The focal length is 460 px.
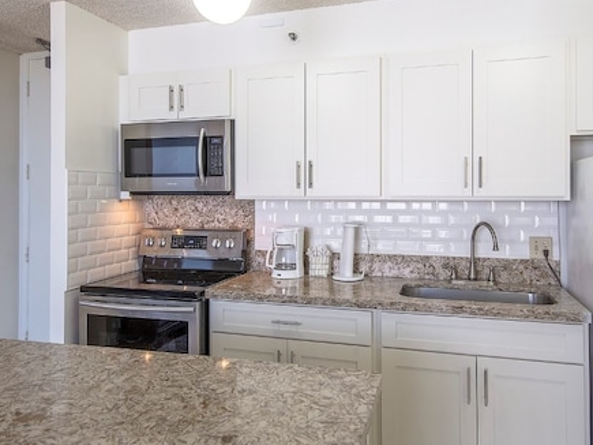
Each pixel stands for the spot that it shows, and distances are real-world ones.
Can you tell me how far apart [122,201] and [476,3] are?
90.4 inches

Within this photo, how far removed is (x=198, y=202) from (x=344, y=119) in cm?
113

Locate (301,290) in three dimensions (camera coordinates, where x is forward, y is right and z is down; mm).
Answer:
(2216, 30, 322)

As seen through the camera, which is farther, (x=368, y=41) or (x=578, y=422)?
(x=368, y=41)

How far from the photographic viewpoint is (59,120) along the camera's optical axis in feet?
8.03

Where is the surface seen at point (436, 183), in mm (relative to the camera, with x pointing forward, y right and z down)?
(2182, 679, -188)

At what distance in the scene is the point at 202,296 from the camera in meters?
2.23

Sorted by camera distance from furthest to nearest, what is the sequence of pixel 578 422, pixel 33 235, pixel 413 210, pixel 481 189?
pixel 33 235 > pixel 413 210 > pixel 481 189 > pixel 578 422

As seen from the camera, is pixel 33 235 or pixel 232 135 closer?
pixel 232 135

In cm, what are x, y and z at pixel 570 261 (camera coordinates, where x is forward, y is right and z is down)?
(215, 132, 19)

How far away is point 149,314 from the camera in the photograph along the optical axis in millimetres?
2276

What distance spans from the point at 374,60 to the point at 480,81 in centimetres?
52

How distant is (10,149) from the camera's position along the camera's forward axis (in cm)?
327

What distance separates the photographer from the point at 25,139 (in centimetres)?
332

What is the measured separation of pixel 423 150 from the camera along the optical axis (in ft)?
7.19

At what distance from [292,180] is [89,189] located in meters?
1.14

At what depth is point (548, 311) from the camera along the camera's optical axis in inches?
69.8

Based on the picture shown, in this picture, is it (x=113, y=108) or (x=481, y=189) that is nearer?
(x=481, y=189)

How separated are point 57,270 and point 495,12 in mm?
2614

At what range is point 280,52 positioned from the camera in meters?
2.63

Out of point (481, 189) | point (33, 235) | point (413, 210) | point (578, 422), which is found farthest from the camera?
point (33, 235)

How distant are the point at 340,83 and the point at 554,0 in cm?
112

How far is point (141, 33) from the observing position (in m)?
2.90
